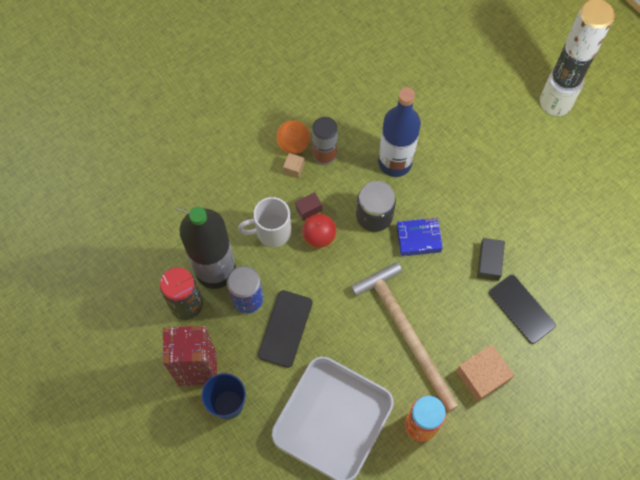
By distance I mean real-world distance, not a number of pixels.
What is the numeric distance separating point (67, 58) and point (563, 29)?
3.782 ft

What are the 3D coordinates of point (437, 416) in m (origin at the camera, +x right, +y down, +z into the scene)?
(0.217, 0.326, 1.759)

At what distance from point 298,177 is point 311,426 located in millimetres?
542

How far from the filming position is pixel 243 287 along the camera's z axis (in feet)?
6.144

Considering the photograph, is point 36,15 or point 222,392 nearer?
point 222,392

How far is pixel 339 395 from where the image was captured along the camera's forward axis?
1918mm

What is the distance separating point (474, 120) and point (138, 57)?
783mm

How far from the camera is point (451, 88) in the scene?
2.166m

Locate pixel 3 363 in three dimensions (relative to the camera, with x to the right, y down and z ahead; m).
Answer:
(-0.647, 0.252, 1.944)

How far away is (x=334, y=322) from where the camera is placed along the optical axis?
77.72 inches

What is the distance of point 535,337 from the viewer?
6.411 feet

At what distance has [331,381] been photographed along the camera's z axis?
1928mm

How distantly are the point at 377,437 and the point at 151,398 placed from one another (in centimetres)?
46.1

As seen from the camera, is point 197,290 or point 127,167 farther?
point 127,167

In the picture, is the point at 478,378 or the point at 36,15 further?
the point at 36,15

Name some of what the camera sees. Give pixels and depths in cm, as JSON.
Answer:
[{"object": "jar", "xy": [425, 418], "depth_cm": 175.8}, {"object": "phone", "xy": [522, 309], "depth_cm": 197.5}]

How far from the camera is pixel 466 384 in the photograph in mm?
1919

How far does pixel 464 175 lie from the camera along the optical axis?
6.859 feet
